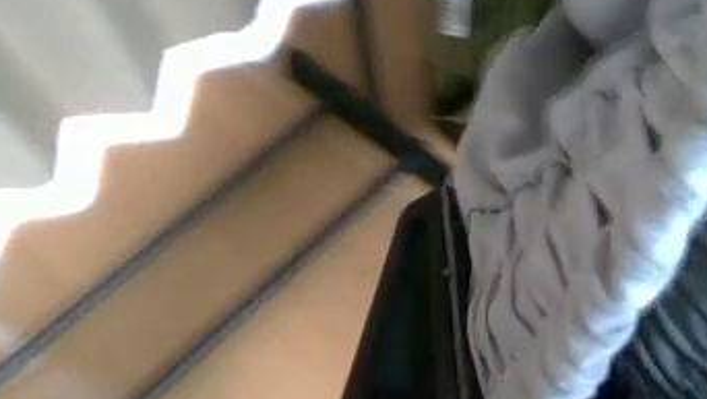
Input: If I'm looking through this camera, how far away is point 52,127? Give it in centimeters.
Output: 91.8 cm.
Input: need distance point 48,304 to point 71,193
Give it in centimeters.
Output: 15.9 cm.
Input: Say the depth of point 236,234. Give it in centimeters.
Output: 91.0 cm.
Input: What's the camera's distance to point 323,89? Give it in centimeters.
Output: 100.2 cm.
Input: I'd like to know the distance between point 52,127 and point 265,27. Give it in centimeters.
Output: 33.6 cm.
